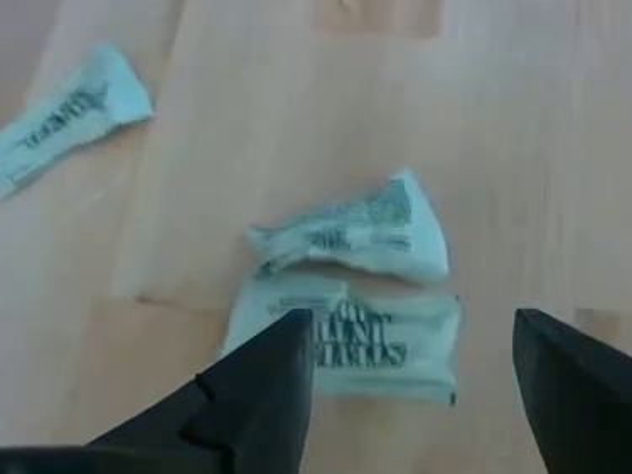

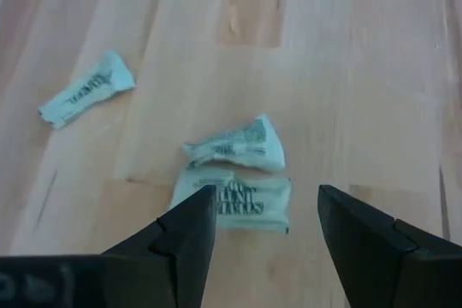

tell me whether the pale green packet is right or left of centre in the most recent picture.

left

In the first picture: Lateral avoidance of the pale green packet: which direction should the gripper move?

right

